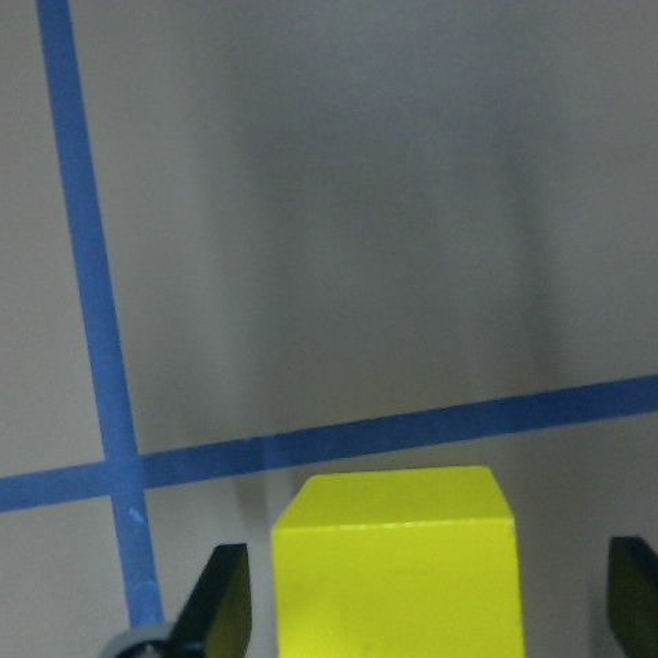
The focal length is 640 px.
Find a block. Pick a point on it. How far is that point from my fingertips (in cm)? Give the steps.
Where the fingertips would meet: pixel (425, 559), depth ≈ 16.0 cm
Block: pixel (395, 562), depth ≈ 12.7 cm
Ahead = object depth - fingertip depth = 12.7 - 16.0 = -3.3 cm
Right of the fingertips ≈ -0.9 cm
Down from the fingertips ≈ -1.1 cm
Straight-line distance = √(ahead² + right² + down²) = √((-3.3)² + (-0.9)² + (-1.1)²) = 3.6 cm
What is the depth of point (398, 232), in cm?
17.7
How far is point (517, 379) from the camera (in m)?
0.17
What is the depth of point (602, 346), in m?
0.17
